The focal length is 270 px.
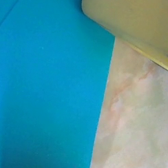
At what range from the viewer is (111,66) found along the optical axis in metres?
0.100

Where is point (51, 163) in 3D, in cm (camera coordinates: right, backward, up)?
(-1.0, -7.9, -2.4)

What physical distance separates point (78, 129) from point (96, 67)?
21 mm

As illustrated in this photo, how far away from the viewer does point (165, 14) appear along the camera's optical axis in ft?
0.205

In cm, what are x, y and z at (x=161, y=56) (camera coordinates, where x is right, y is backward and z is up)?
(1.9, -6.8, 0.7)

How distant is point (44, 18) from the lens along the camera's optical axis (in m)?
0.076

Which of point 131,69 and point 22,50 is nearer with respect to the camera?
point 22,50

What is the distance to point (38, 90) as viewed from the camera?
0.075 m

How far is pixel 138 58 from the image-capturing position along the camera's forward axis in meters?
0.110

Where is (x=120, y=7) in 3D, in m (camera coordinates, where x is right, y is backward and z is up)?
(0.010, -0.073, 0.020)

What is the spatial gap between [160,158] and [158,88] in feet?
0.108

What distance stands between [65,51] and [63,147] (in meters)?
0.029

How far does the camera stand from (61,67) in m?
0.080

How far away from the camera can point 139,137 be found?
4.42 inches

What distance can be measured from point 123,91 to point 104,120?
15mm

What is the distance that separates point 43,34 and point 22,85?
0.61 inches

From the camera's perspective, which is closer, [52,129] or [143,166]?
[52,129]

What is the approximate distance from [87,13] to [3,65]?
0.100ft

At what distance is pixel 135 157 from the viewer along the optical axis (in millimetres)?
111

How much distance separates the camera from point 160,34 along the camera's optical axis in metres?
0.063
